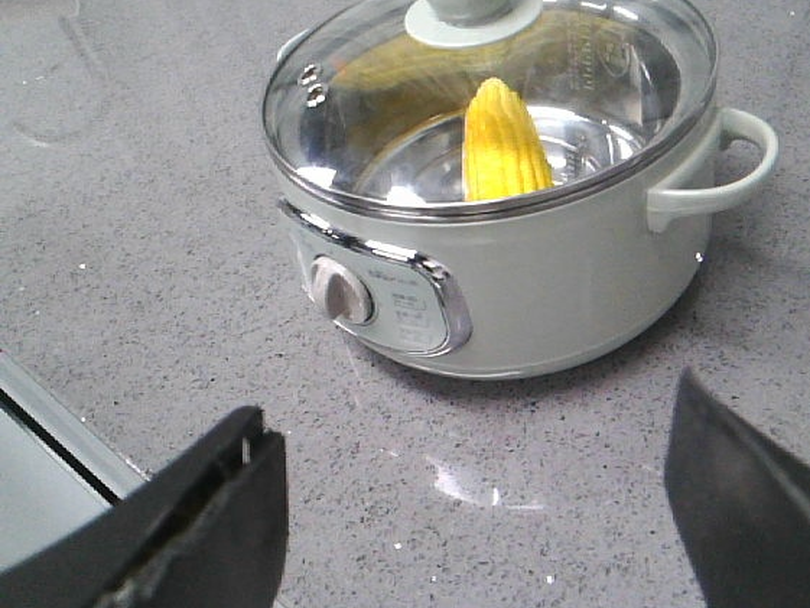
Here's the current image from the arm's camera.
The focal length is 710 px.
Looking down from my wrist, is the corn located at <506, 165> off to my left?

no

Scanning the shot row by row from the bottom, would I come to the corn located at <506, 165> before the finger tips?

no

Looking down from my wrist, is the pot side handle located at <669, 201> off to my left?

no

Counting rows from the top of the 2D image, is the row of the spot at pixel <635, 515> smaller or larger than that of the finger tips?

larger

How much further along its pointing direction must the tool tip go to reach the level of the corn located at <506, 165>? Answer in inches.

11.1 in

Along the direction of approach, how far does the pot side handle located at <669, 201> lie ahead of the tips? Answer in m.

0.202 m

